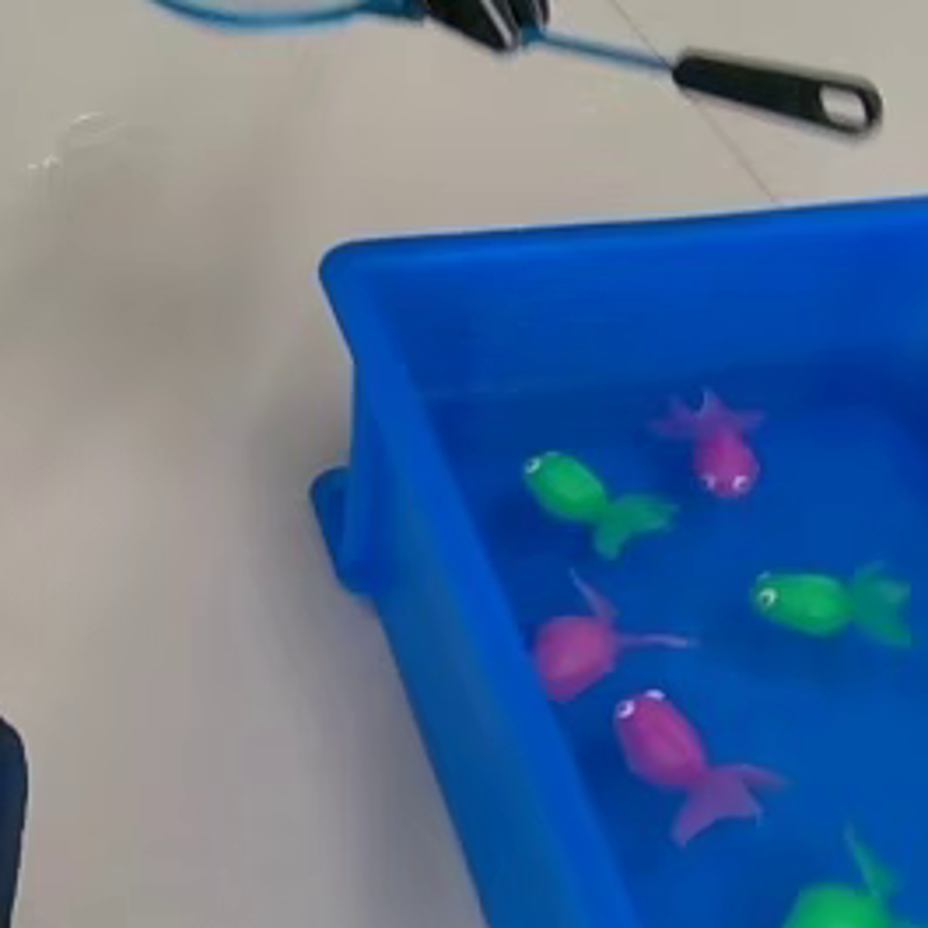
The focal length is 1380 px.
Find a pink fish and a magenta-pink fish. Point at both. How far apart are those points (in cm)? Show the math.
Pink fish: pixel (660, 740), depth: about 30.6 cm
Magenta-pink fish: pixel (730, 467), depth: about 36.5 cm
Gap in the image plane: about 7.3 cm
Depth gap = 36.5 - 30.6 = 5.9 cm
Total distance = sqrt(gap in the image plane^2 + depth gap^2) = sqrt(7.3^2 + 5.9^2) = 9.4 cm
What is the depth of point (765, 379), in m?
0.373
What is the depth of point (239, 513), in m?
0.374
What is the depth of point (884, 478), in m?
0.384
